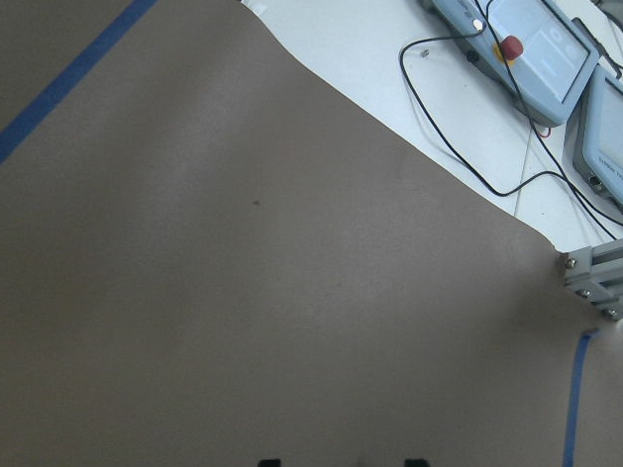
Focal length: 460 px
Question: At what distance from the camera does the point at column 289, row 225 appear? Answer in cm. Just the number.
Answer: 28.1

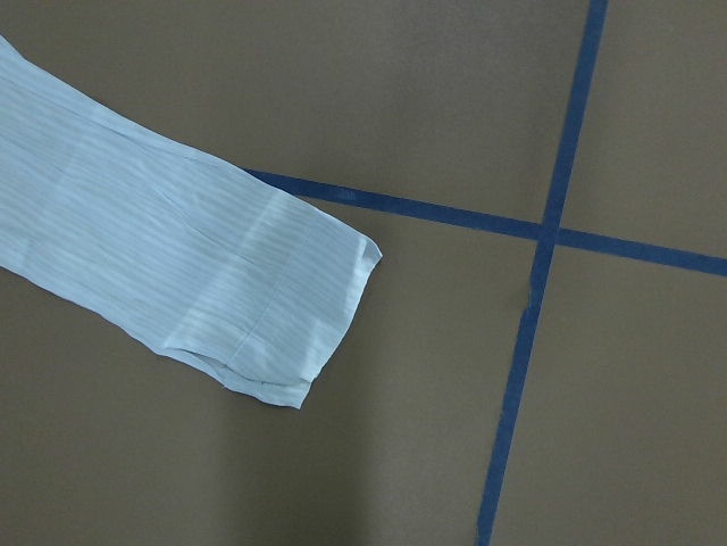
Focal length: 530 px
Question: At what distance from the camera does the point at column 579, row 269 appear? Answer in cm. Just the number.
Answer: 30.8

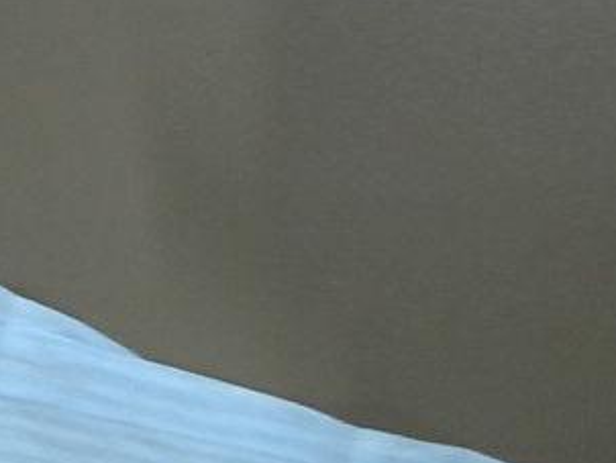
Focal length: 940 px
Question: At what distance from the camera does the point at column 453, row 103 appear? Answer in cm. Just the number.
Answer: 21.7

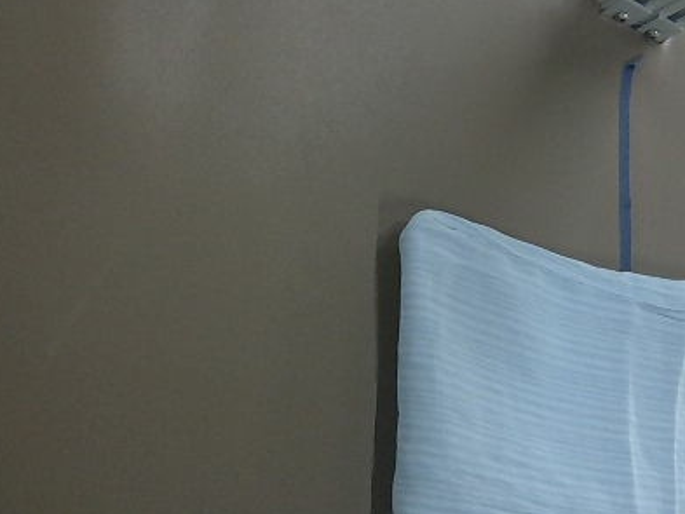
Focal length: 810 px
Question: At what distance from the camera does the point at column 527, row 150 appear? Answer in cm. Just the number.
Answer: 48.9

